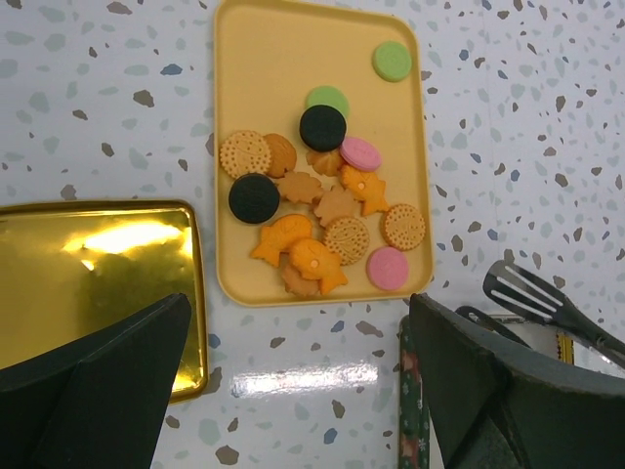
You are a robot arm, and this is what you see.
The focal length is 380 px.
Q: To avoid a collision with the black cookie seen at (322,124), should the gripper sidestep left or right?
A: Left.
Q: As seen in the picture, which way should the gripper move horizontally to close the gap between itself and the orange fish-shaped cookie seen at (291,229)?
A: Left.
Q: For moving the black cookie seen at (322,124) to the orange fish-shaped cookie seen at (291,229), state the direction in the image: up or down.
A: Down.
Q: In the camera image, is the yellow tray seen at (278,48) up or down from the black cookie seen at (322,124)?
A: Up.
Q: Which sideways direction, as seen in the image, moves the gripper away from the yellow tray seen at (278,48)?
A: Right.
